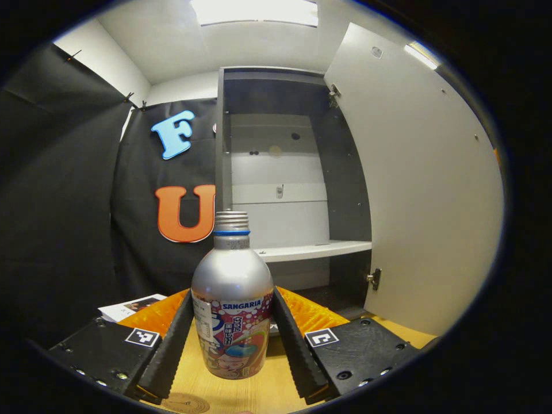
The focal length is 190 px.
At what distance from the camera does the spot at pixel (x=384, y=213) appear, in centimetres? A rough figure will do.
About 35 centimetres
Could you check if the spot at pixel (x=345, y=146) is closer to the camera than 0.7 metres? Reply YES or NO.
YES
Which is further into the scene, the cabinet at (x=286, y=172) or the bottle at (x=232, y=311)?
The cabinet
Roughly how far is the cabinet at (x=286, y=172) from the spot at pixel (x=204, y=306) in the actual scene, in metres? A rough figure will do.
About 0.61 metres
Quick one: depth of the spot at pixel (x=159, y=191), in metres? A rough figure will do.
About 0.72 metres
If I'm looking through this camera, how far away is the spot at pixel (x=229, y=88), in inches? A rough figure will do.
About 19 inches
